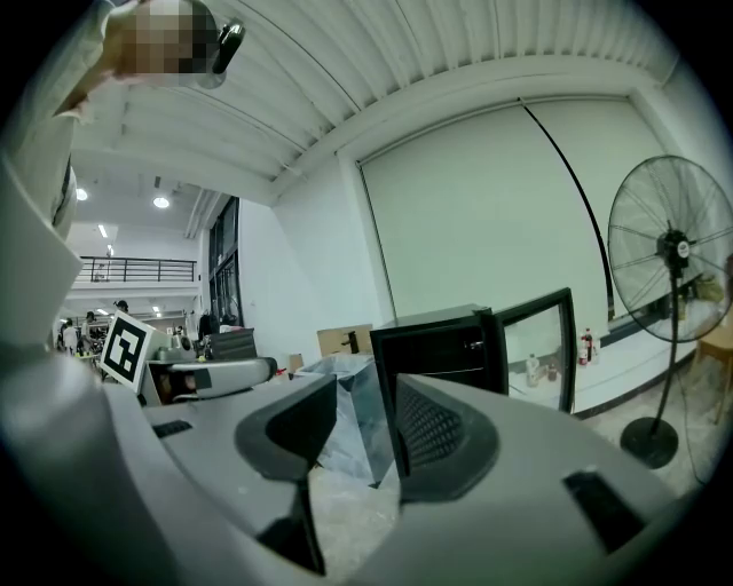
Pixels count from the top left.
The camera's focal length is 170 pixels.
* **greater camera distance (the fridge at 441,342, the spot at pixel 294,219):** The spot at pixel 294,219.
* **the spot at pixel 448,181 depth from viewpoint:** 1.15 metres.
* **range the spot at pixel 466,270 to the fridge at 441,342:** 0.83 metres.
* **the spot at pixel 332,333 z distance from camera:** 1.43 metres.
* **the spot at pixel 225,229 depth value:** 3.69 metres.
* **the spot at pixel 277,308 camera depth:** 1.87 metres.
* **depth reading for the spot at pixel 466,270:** 1.12 metres.
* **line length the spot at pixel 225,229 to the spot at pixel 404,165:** 4.70 metres.
